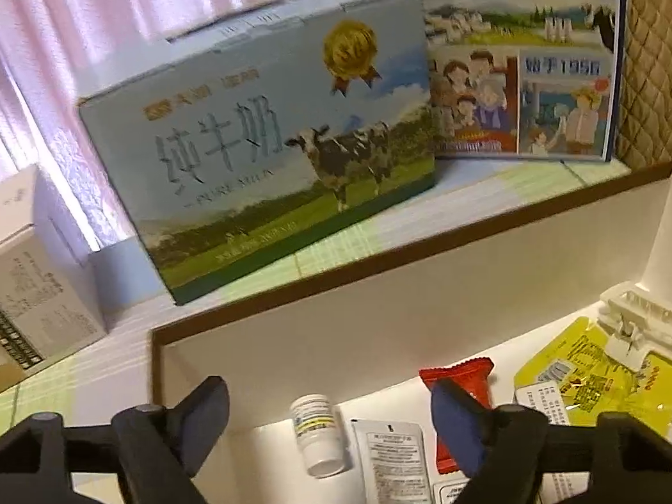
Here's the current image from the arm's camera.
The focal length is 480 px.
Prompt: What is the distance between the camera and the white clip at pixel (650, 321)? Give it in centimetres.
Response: around 25.4 cm

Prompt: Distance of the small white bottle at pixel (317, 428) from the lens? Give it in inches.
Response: around 10.9 in

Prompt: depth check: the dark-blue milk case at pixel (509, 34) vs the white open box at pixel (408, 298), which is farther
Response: the dark-blue milk case

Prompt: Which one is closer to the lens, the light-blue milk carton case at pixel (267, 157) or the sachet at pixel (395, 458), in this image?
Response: the sachet

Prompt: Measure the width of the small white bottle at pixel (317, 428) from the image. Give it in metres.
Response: around 0.031 m

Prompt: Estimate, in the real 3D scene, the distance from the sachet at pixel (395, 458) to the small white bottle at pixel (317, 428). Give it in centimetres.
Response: around 5.0 cm

